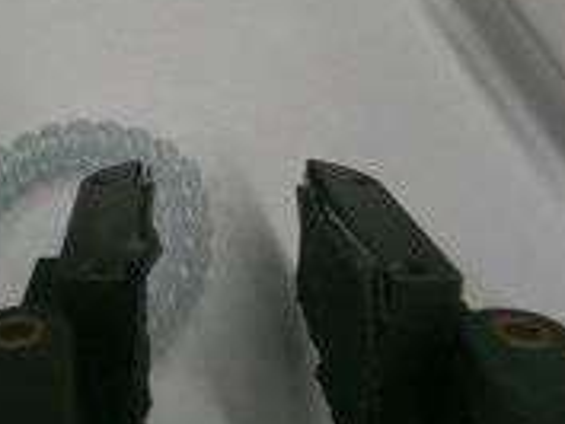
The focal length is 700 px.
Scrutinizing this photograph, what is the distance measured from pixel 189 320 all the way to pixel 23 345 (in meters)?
0.057

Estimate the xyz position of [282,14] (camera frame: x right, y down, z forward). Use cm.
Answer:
(0.0, -4.1, 14.5)

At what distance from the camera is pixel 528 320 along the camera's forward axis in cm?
7.7

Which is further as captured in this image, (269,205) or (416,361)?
(269,205)

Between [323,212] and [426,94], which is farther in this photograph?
[426,94]

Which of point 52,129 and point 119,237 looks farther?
point 52,129

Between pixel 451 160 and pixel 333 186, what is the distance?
0.166 feet

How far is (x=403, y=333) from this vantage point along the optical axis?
0.076 metres

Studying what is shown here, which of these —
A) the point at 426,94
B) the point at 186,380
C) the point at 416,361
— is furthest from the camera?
the point at 426,94

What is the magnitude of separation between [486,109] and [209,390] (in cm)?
7.6

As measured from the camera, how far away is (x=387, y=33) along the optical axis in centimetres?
14.6

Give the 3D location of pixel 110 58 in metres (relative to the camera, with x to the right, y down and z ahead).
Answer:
(-0.035, -0.031, 0.138)

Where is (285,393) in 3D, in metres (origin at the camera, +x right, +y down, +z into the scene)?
(0.000, 0.030, 0.119)

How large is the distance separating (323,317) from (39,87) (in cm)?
7.9

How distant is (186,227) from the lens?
12.5cm

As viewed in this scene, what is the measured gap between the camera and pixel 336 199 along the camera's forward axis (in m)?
0.091

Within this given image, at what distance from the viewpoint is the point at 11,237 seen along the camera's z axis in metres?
0.122

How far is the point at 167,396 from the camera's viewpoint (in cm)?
11.6

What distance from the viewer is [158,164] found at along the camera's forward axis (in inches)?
4.99

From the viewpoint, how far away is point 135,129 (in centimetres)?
13.0

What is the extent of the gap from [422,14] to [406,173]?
36mm

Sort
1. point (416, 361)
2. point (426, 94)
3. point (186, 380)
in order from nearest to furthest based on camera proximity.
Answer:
point (416, 361)
point (186, 380)
point (426, 94)

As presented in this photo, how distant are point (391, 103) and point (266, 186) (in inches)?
1.19
